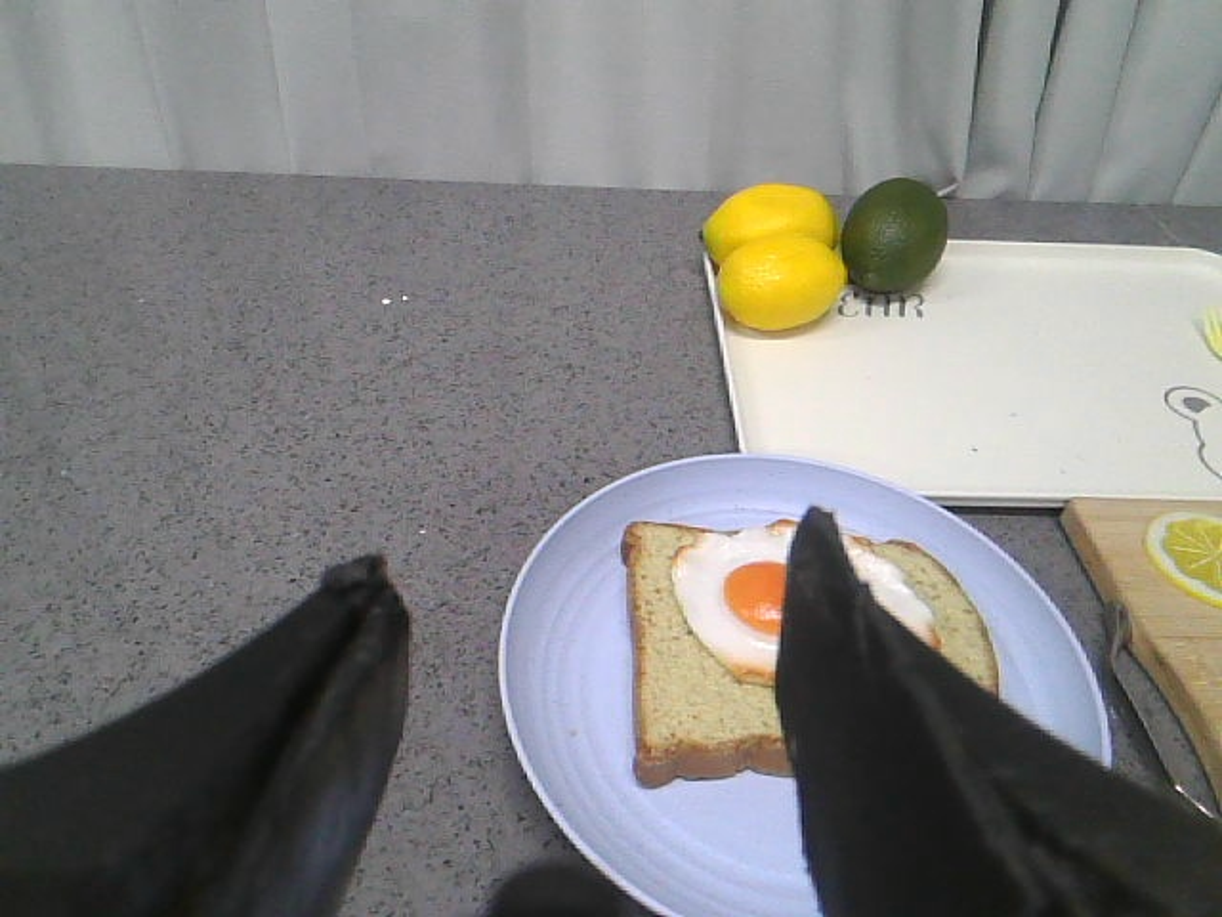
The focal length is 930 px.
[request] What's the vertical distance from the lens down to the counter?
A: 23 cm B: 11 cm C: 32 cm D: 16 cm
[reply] C: 32 cm
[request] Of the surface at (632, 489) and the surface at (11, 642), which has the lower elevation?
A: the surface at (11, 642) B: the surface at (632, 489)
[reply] A: the surface at (11, 642)
